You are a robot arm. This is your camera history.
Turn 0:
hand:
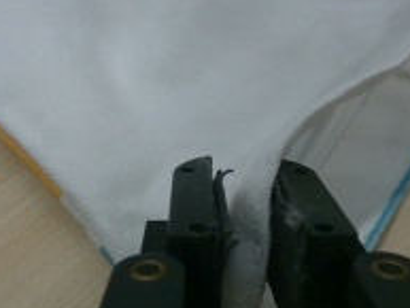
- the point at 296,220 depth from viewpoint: 8.1 centimeters.
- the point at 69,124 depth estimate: 16.7 centimeters.
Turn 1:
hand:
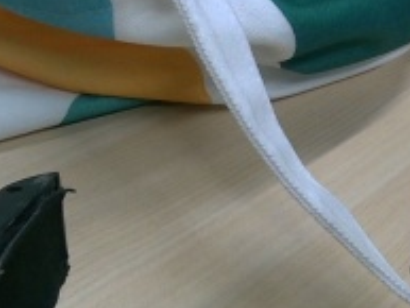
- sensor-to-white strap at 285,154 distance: 13.5 centimeters.
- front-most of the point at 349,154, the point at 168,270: The point at 168,270.
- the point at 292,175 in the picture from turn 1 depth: 13.1 centimeters.
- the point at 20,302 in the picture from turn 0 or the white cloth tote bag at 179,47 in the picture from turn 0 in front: The point at 20,302 in the picture from turn 0.
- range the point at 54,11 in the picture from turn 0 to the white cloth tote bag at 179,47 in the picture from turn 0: 6.1 centimeters.
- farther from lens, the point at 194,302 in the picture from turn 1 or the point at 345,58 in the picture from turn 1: The point at 345,58 in the picture from turn 1.
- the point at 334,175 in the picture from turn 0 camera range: 13.1 centimeters.
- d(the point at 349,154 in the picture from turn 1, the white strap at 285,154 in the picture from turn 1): 8.5 centimeters.
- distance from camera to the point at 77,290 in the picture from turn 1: 14.9 centimeters.
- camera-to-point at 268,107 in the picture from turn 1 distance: 13.7 centimeters.
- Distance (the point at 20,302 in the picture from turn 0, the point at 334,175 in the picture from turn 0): 10.5 centimeters.
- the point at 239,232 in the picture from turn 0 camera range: 9.5 centimeters.
